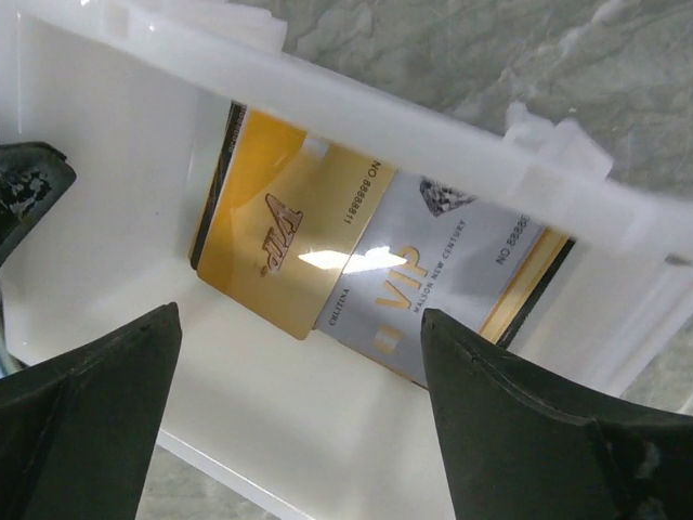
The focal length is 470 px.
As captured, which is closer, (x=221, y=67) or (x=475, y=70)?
(x=221, y=67)

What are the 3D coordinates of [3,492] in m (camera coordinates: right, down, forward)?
(-0.049, 0.033, 0.064)

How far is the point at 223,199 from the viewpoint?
0.589 ft

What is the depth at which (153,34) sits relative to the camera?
9.3 centimetres

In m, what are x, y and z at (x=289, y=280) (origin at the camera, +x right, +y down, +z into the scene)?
(-0.023, 0.008, 0.184)

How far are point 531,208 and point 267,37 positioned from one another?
0.124 meters

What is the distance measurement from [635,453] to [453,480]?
0.242 ft

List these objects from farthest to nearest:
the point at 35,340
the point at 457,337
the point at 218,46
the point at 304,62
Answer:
the point at 304,62 > the point at 35,340 > the point at 457,337 > the point at 218,46

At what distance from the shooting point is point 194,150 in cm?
17.7

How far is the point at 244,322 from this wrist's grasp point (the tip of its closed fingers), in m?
0.049

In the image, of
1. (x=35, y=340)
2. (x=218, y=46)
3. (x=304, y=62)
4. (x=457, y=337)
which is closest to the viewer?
(x=218, y=46)

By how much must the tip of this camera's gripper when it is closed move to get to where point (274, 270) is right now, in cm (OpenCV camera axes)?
(-1.3, -1.4, 3.5)

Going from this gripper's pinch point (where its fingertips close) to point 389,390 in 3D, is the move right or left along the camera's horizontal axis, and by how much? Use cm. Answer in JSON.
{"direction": "right", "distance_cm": 3.2}

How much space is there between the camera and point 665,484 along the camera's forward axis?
52 mm

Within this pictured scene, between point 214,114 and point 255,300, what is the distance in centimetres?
7.4

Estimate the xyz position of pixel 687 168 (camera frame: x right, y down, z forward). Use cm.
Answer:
(10.3, -2.8, 14.9)

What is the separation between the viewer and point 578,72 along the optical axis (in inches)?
5.83

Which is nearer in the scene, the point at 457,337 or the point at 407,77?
the point at 457,337

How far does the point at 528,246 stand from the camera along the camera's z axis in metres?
0.159

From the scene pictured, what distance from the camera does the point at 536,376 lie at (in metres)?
0.092

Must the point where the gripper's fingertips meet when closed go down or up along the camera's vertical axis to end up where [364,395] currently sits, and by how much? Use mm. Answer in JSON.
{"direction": "down", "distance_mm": 34}

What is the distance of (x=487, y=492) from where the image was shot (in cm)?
9.3

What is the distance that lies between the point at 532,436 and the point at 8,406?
8.0 cm

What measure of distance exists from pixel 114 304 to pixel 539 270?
0.153 m

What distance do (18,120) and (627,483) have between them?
0.141 m

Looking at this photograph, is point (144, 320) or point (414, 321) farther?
point (414, 321)

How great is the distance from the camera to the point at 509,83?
15.5cm
